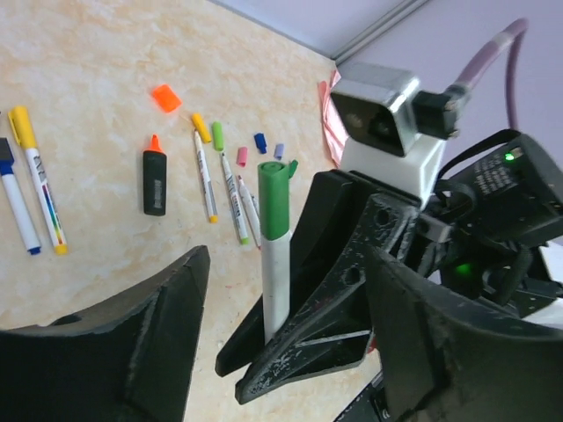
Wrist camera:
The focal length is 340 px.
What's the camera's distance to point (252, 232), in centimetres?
around 48.4 centimetres
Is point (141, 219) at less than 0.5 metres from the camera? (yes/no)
yes
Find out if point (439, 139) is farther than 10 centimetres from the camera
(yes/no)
yes
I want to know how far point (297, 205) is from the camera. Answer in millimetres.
around 585 millimetres
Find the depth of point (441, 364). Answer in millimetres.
around 74 millimetres
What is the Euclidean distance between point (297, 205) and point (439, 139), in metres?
around 0.419 metres
